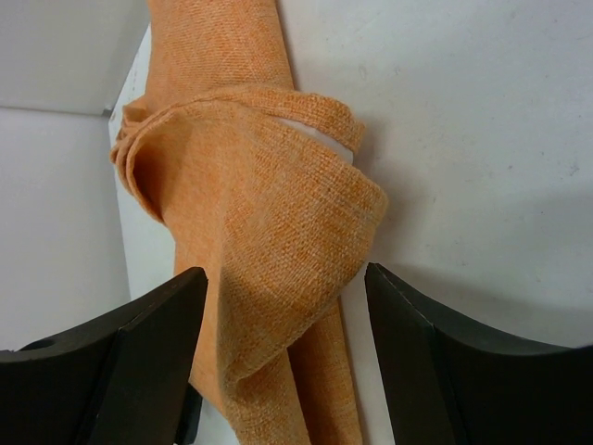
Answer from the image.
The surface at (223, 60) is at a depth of 21.3 cm.
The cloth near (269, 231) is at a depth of 14.3 cm.
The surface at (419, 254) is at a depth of 14.9 cm.
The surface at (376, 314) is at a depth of 13.0 cm.
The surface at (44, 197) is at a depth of 65.7 cm.
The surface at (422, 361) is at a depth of 8.1 cm.
